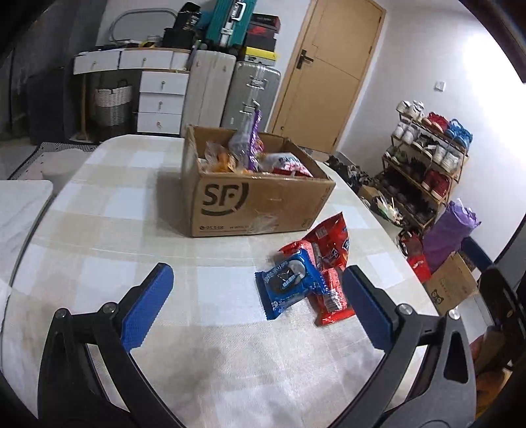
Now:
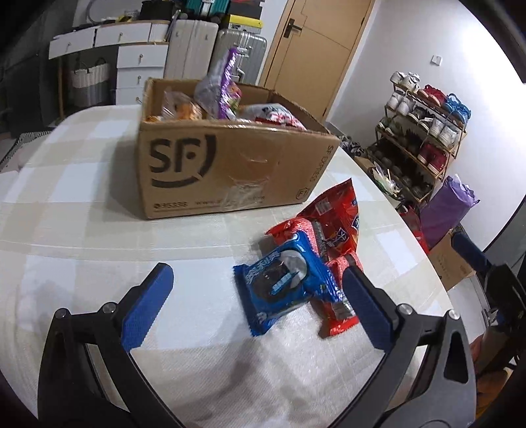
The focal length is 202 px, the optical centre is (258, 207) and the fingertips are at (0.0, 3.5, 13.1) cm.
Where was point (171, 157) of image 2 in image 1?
[218, 196]
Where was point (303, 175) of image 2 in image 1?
[308, 209]
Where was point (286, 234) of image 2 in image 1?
[293, 251]
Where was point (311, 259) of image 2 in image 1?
[309, 267]
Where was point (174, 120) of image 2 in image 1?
[221, 172]
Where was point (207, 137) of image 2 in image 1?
[243, 184]
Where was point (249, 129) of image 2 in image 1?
[270, 179]
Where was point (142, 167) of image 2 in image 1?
[197, 201]
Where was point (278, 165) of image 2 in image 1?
[289, 203]
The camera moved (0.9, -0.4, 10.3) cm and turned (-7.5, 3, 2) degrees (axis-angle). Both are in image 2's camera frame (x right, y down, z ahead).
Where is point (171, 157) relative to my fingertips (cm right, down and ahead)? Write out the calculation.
Same point in image 1: (218, 196)
Lens distortion: too large to triangulate
Estimated depth ≈ 17.5 cm
Right of the camera ≈ -8.3 cm
Down from the camera ≈ -4.7 cm
From the fingertips = (right, down, depth) - fingertips = (-8.3, -4.7, 17.5) - (0.0, 3.5, 13.1) = (-8.3, -8.2, 4.4) cm
Between the fingers? no
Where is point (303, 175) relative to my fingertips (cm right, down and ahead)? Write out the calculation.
Same point in image 1: (308, 209)
Lens distortion: small
With the camera's turn undone = (308, 209) rotated by (7.5, -3, -2) degrees = (297, 181)
Parallax in x = 297 - 303 = -6 px, too small to triangulate
Estimated depth ≈ 26.4 cm
Right of the camera ≈ 6.1 cm
Down from the camera ≈ -4.3 cm
From the fingertips = (right, down, depth) - fingertips = (6.1, -4.3, 26.4) - (0.0, 3.5, 13.1) = (6.1, -7.8, 13.3) cm
Between the fingers? no
